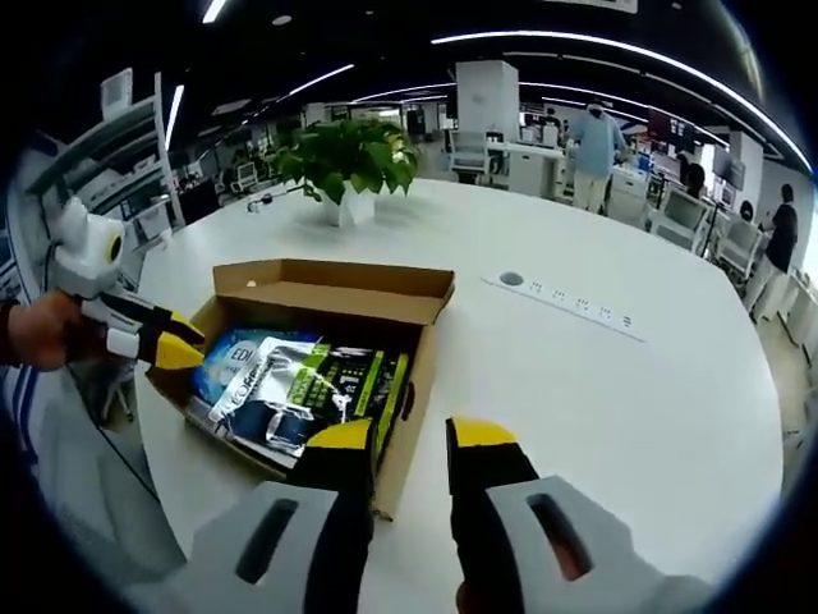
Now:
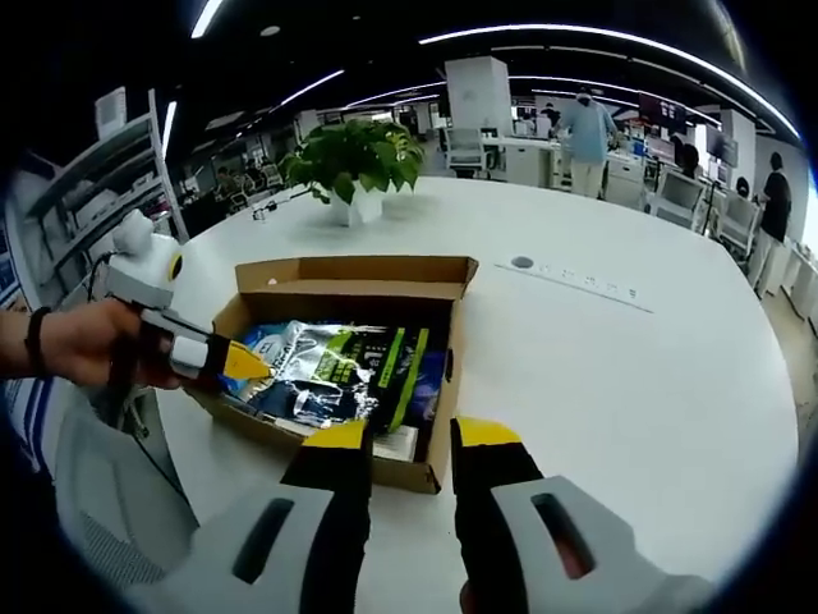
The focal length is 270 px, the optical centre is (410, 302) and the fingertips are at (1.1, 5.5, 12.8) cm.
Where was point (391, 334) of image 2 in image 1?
[370, 357]
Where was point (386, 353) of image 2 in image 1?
[363, 378]
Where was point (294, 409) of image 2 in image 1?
[267, 434]
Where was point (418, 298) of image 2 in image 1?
[389, 320]
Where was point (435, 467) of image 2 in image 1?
[381, 506]
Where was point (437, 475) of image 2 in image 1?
[387, 510]
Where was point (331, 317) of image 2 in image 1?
[308, 328]
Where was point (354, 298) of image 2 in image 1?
[325, 312]
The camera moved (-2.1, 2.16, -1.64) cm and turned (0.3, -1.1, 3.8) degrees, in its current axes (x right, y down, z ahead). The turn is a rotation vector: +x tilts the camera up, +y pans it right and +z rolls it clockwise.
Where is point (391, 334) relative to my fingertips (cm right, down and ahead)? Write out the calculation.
Same point in image 1: (370, 357)
Lens distortion: small
Corrected for the turn = (370, 357) rotated by (-0.3, 1.1, -3.8) degrees = (379, 361)
Disparity in y = 361 - 334 = 27 px
Pixels from centre = 361 - 302 = 59 px
Depth = (focal length × move down - pixels from centre × move ahead) / disparity = (270 × 2.16 - 59 × (-1.64)) / 27 = (583.2 - (-96.76)) / 27 = 679.96 / 27 = 25.2 cm
Right of the camera = (x - centre x) × depth / focal length = (391 - 410) × 25.2 / 270 = -1.8 cm
Down from the camera = (y - centre y) × depth / focal length = (334 - 302) × 25.2 / 270 = 3.0 cm
Offset = (right, down, depth) - fingertips = (-1.8, 3.0, 25.2) - (1.1, 5.5, 12.8) = (-2.9, -2.5, 12.4) cm
Would the fingertips close on that exact spot? no
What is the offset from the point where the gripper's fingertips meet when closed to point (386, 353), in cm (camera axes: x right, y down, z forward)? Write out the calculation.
Same point in image 1: (363, 378)
Lens distortion: too large to triangulate
Depth ≈ 23.4 cm
Right of the camera = (x - centre x) × depth / focal length = (386 - 410) × 23.4 / 270 = -2.1 cm
Down from the camera = (y - centre y) × depth / focal length = (353 - 302) × 23.4 / 270 = 4.4 cm
Offset = (right, down, depth) - fingertips = (-2.1, 4.4, 23.4) - (1.1, 5.5, 12.8) = (-3.2, -1.1, 10.6) cm
Would the fingertips close on that exact spot? no
